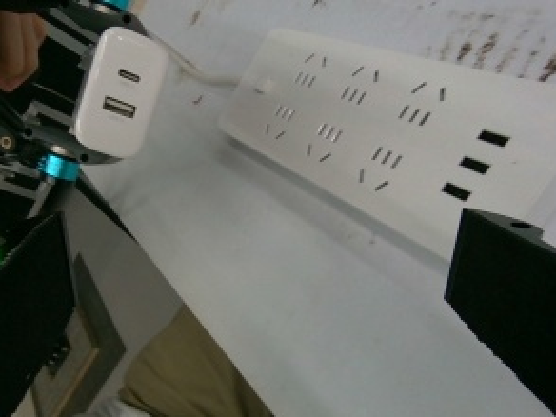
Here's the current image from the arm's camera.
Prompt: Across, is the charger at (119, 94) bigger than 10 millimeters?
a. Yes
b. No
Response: a. Yes

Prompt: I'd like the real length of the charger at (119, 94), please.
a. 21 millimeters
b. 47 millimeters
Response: b. 47 millimeters

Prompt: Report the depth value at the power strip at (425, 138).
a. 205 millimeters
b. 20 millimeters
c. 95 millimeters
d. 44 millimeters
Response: a. 205 millimeters

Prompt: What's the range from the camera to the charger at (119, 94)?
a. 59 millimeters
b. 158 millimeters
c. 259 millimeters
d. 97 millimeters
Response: b. 158 millimeters

